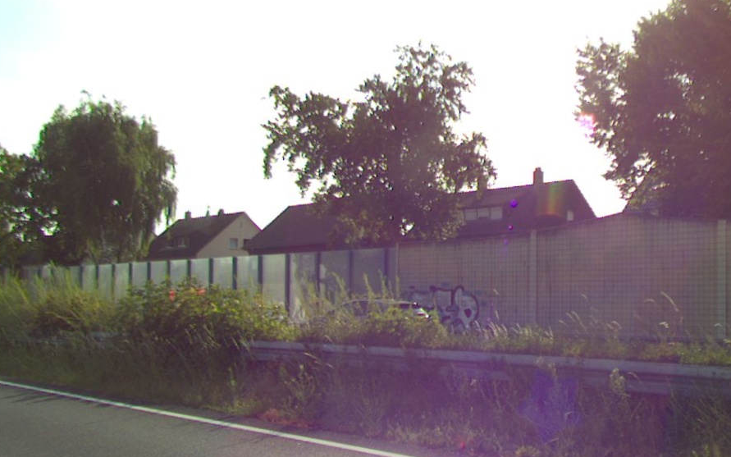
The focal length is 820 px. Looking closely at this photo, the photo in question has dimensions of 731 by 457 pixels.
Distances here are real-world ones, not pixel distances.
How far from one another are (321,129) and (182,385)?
23.3m

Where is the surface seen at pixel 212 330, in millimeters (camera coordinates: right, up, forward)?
(-2482, -1649, 14023)

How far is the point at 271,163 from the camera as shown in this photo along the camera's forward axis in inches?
1465

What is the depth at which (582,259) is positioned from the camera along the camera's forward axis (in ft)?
74.7

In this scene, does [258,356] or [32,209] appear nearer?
[258,356]

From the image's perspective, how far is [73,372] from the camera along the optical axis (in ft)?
53.8

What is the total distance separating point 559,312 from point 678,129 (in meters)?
6.04

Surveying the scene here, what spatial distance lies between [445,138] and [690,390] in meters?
30.0

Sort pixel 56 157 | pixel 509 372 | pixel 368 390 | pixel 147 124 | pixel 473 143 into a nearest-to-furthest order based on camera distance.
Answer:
pixel 509 372
pixel 368 390
pixel 473 143
pixel 56 157
pixel 147 124

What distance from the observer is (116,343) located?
16349 mm

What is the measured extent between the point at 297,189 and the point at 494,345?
27.4 m

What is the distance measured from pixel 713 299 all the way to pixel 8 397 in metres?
15.5

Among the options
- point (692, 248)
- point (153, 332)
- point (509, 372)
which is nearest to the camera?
point (509, 372)

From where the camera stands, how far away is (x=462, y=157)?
38729 millimetres

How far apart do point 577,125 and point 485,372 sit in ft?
62.2

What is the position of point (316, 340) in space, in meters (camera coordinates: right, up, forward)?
(-0.67, -1.54, 11.77)

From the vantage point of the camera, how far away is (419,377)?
9933 mm

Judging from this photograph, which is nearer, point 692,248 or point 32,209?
point 692,248

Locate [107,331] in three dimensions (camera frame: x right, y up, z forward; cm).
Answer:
(-497, -200, 1690)

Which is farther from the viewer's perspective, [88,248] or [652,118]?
[88,248]

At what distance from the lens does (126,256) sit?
2241 inches

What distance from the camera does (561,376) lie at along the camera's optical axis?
840 cm

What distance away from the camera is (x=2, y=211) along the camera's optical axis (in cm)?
6230
